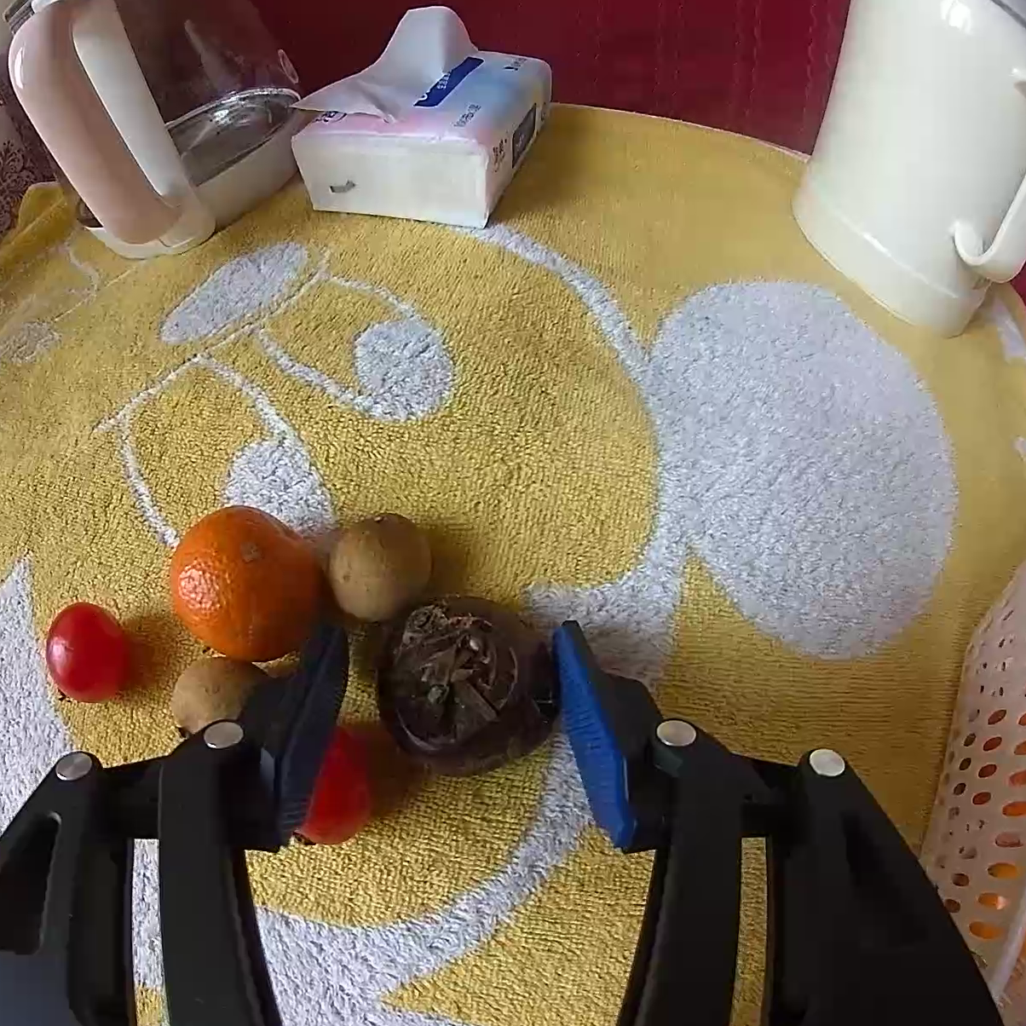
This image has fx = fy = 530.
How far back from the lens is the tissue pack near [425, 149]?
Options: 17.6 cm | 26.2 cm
17.6 cm
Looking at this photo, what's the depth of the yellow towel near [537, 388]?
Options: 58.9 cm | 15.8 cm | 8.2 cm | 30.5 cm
15.8 cm
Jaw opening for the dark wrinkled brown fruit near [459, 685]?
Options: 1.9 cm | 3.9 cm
3.9 cm
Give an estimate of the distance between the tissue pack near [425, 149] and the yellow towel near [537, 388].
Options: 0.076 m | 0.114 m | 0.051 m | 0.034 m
0.114 m
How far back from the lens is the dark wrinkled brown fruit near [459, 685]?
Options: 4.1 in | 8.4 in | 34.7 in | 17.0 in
4.1 in
